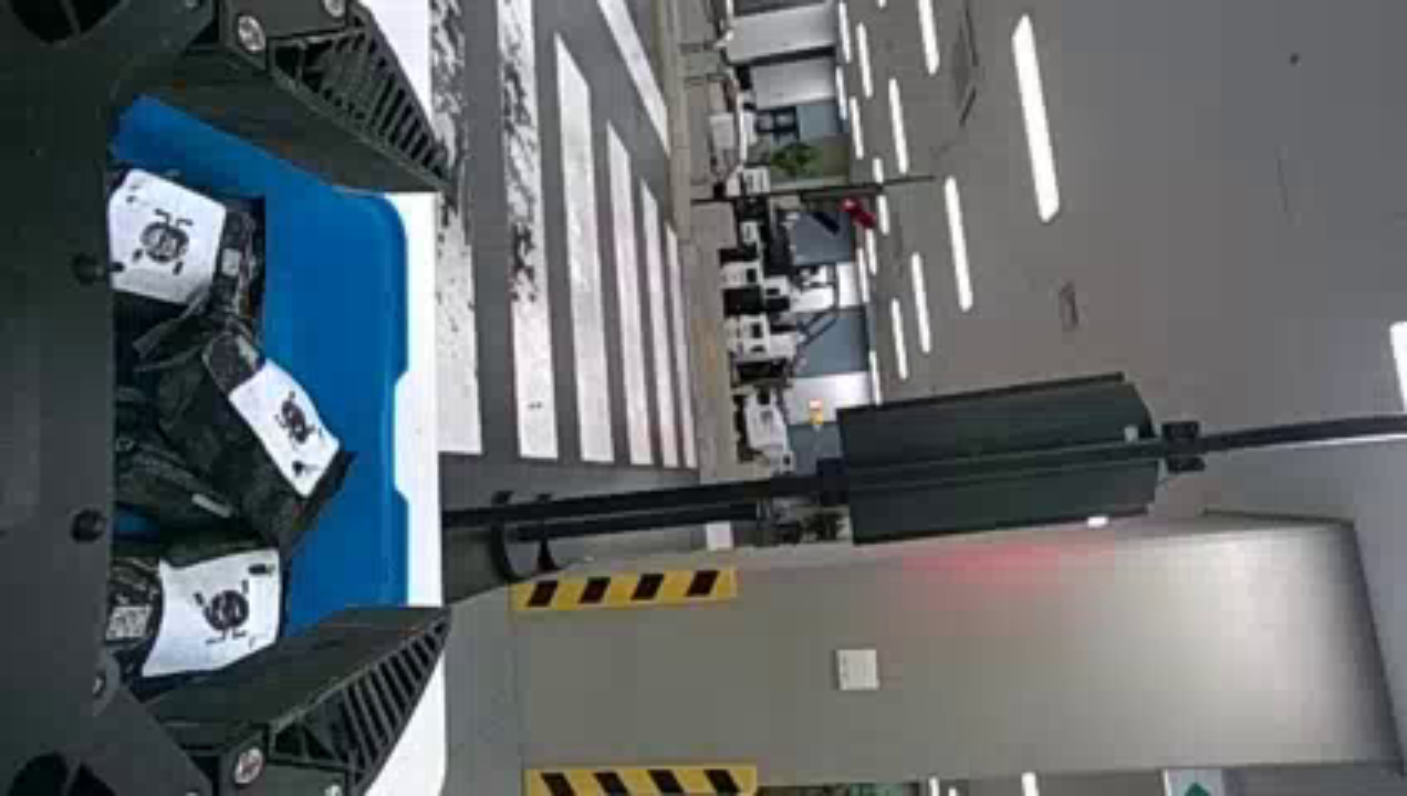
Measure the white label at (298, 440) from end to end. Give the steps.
Physical size ≈ 6.0 cm
Endpoints: (255, 379), (322, 474)
Size in pixels = √((322 − 255)² + (474 − 379)²) = 116 px
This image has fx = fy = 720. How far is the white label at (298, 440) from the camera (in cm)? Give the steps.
Depth = focal length × physical size / size in pixels = 720 × 6.0 / 116 = 37.2 cm
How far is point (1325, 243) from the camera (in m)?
2.195
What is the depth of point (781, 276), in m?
8.845
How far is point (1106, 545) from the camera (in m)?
2.314
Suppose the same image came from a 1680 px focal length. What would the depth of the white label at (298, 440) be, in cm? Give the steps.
Depth = focal length × physical size / size in pixels = 1680 × 6.0 / 116 = 86.9 cm
